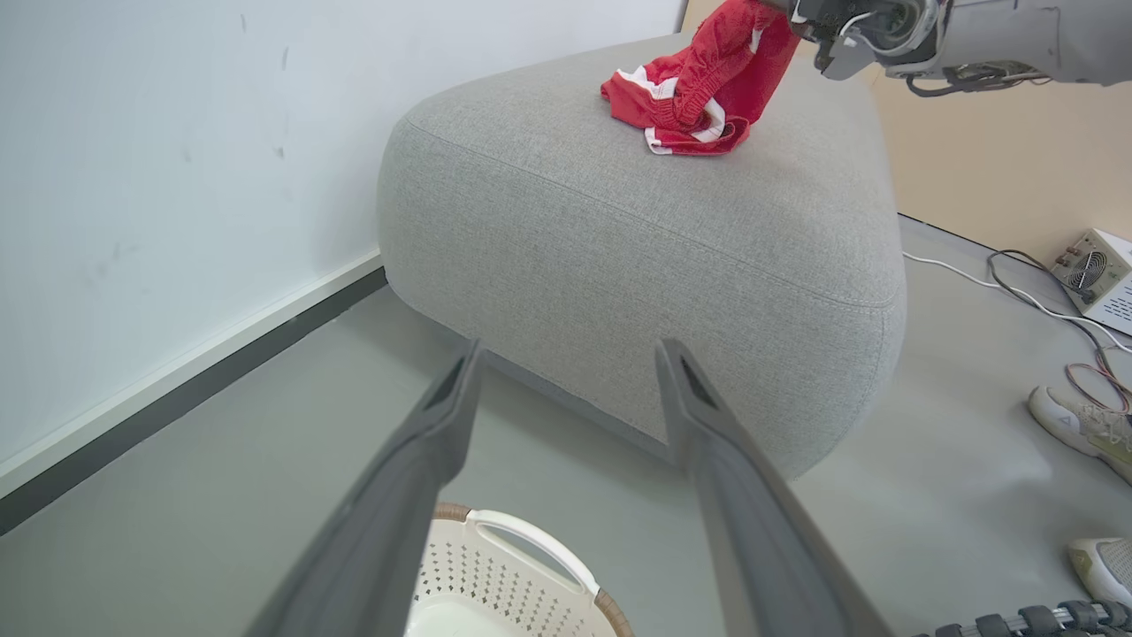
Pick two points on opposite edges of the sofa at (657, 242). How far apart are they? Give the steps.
Actual size: about 52.3 cm
Edges: (378, 177), (907, 300)
Size in pixels = sqrt((907 - 378)^2 + (300 - 177)^2) = 543 px
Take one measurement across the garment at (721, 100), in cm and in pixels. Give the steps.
Actual size: about 9.6 cm
Edges: (687, 47), (746, 137)
Size in pixels = sqrt((746 - 687)^2 + (137 - 47)^2) = 108 px
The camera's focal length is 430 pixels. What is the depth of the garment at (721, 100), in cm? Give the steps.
Depth = focal length * actual size / size in pixels = 430 * 9.6 / 108 = 38.2 cm
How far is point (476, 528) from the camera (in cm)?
32.9
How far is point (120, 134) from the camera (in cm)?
33.2
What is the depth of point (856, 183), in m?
0.433
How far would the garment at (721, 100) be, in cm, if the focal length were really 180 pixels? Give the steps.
Depth = focal length * actual size / size in pixels = 180 * 9.6 / 108 = 16.0 cm
